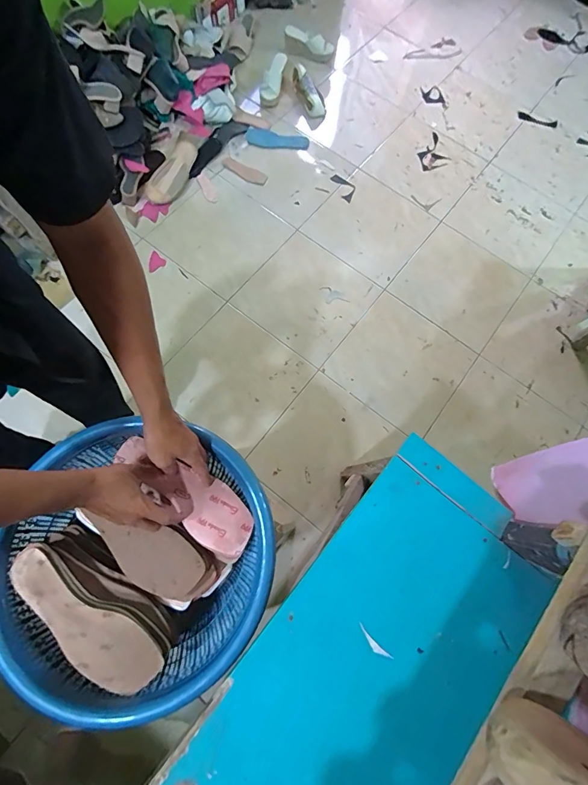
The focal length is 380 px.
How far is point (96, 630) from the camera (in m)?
0.509
